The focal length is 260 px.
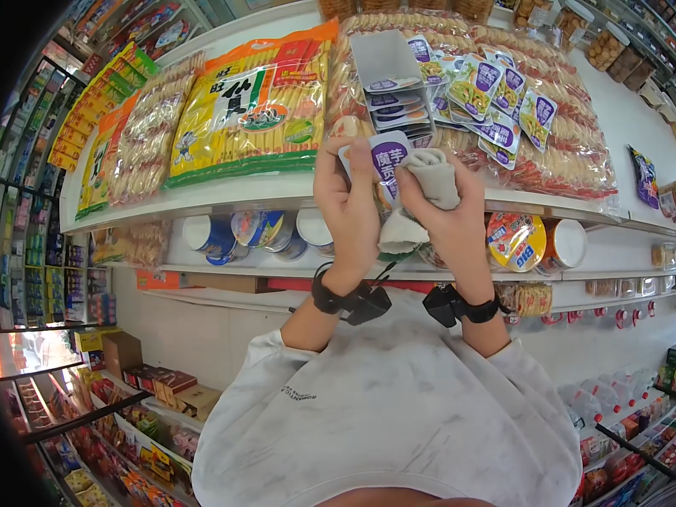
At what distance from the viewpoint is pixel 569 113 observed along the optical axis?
11.61 inches

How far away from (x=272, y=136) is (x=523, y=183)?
0.45 meters

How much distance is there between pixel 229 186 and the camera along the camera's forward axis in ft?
1.46

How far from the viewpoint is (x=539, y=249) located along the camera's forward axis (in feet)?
1.39

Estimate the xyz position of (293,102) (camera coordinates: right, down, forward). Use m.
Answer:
(-0.095, -0.288, 0.433)

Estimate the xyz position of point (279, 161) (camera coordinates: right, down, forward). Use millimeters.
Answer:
(-105, -160, 428)

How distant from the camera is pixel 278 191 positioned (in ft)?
1.42

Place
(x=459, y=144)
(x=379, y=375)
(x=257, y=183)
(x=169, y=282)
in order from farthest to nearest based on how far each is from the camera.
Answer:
(x=169, y=282) → (x=257, y=183) → (x=459, y=144) → (x=379, y=375)

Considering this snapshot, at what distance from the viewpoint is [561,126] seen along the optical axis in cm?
30.0

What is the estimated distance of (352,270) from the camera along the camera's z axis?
26.7 centimetres

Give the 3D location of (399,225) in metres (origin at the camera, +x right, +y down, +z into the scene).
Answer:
(0.055, -0.025, 0.228)

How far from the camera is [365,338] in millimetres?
385

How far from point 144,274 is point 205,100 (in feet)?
3.45

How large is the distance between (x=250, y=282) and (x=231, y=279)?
0.09 meters

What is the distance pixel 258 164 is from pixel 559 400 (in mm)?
587

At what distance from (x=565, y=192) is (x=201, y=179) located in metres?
0.68

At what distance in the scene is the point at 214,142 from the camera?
446mm

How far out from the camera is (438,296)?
0.31 meters

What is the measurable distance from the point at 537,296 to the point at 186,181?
1.23 metres

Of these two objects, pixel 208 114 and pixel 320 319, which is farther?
pixel 208 114

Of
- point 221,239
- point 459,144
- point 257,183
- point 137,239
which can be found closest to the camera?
point 459,144

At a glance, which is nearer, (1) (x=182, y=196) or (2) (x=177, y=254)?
(1) (x=182, y=196)

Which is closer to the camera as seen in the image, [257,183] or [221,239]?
[257,183]
